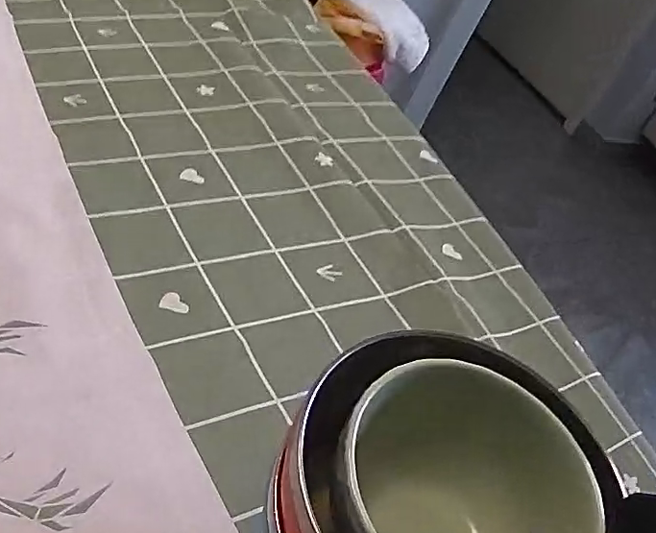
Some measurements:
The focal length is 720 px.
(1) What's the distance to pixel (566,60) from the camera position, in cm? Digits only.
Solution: 262.6
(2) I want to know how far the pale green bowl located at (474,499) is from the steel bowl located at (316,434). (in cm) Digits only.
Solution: 8.3
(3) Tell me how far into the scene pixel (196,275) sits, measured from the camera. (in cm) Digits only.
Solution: 38.5
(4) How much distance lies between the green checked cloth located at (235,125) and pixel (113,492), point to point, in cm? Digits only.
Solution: 29.5
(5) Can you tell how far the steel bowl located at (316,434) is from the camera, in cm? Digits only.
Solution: 21.6
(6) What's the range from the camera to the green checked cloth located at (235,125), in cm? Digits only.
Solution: 50.2
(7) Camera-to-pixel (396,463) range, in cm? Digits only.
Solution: 25.4
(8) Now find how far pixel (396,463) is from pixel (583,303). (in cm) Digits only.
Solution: 171.4
